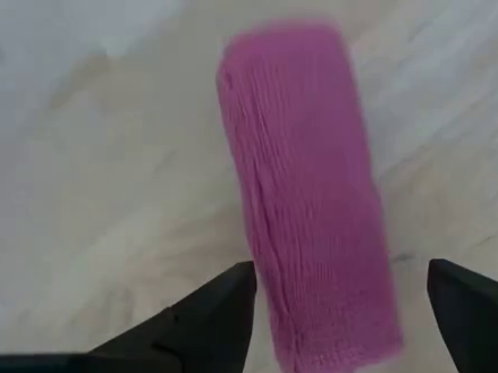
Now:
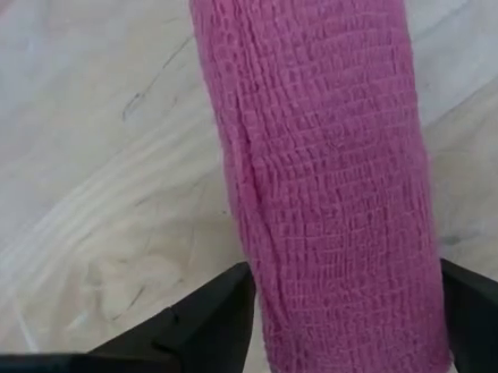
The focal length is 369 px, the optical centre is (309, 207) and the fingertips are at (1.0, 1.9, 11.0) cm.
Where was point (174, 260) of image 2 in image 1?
[190, 280]
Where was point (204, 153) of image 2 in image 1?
[221, 195]
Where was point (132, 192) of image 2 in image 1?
[163, 226]
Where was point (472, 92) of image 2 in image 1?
[408, 153]
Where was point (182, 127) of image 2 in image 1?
[204, 177]
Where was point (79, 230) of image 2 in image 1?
[122, 256]
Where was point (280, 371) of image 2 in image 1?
[283, 350]
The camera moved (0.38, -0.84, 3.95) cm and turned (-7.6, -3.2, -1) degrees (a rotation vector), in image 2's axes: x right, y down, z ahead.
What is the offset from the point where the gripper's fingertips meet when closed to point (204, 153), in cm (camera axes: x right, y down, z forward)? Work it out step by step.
Match in image 1: (221, 195)
Lens distortion: small
Without the rotation = (221, 195) rotated by (7.6, 3.2, 1) degrees = (242, 145)
Parallax in x = 242 − 204 = 38 px
Pixels from centre = 242 − 309 = -67 px
Depth = (focal length × move right − pixels from centre × move ahead) ÷ parallax = (369 × 0.38 − (-67) × 3.95) ÷ 38 = (140.22 − (-264.65)) ÷ 38 = 404.87 ÷ 38 = 10.7 cm
Right of the camera = (x − centre x) × depth ÷ focal length = (204 − 309) × 10.7 ÷ 369 = -3.0 cm
Down from the camera = (y − centre y) × depth ÷ focal length = (153 − 207) × 10.7 ÷ 369 = -1.6 cm
Offset = (right, down, depth) − fingertips = (-3.0, -1.6, 10.7) − (1.0, 1.9, 11.0) = (-4.0, -3.5, -0.3) cm
Would closing now pinch that exact spot? no
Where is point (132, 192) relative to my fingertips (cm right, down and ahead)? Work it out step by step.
Match in image 1: (163, 226)
Lens distortion: small
Without the rotation = (163, 226) rotated by (7.6, 3.2, 1) degrees = (186, 175)
Parallax in x = 186 − 132 = 54 px
Pixels from centre = 186 − 309 = -123 px
Depth = (focal length × move right − pixels from centre × move ahead) ÷ parallax = (369 × 0.38 − (-123) × 3.95) ÷ 54 = (140.22 − (-485.85)) ÷ 54 = 626.07 ÷ 54 = 11.6 cm
Right of the camera = (x − centre x) × depth ÷ focal length = (132 − 309) × 11.6 ÷ 369 = -5.6 cm
Down from the camera = (y − centre y) × depth ÷ focal length = (192 − 207) × 11.6 ÷ 369 = -0.5 cm
Offset = (right, down, depth) − fingertips = (-5.6, -0.5, 11.6) − (1.0, 1.9, 11.0) = (-6.6, -2.4, 0.6) cm
Would closing now pinch that exact spot? no
